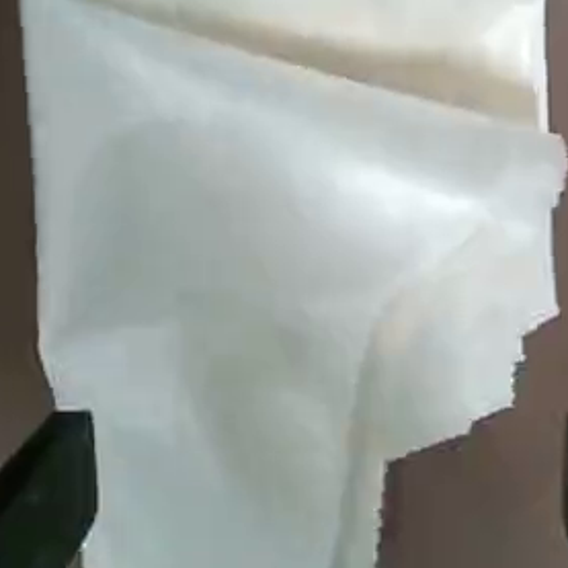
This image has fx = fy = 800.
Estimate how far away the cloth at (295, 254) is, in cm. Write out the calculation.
True size ≈ 16.2 cm
Opposite edges: (38, 272), (551, 237)
Size in pixels = √((551 − 38)² + (272 − 237)²) = 514 px
Depth = focal length × true size / size in pixels = 800 × 16.2 / 514 = 25.2 cm
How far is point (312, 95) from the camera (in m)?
0.225
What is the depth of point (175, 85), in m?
0.217
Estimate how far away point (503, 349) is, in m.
0.281
